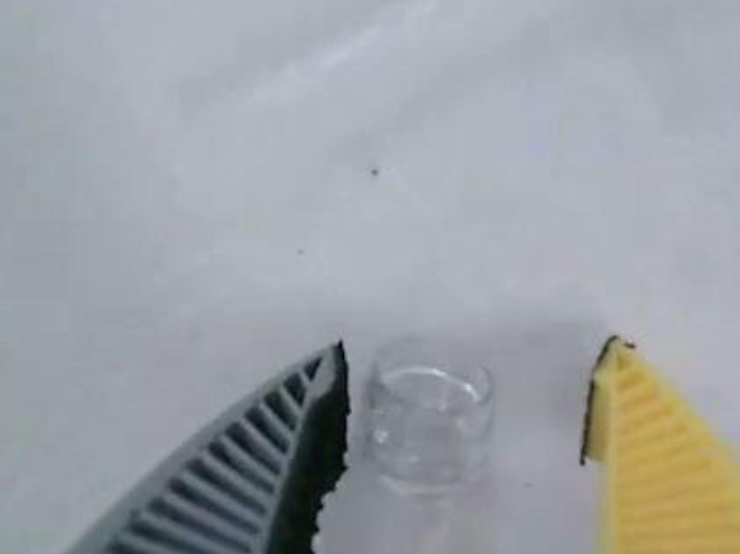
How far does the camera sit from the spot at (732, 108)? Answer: 11.7 cm.
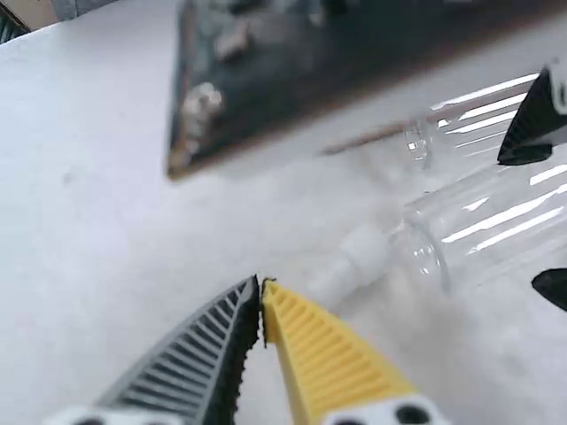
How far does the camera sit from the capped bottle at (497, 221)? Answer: 22.0 cm.
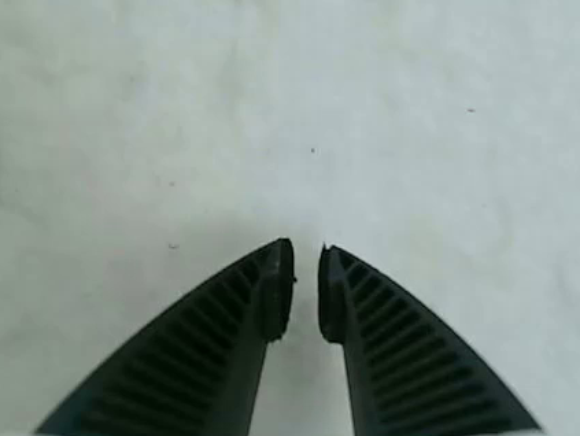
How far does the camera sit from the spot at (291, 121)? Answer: 16.4 cm.
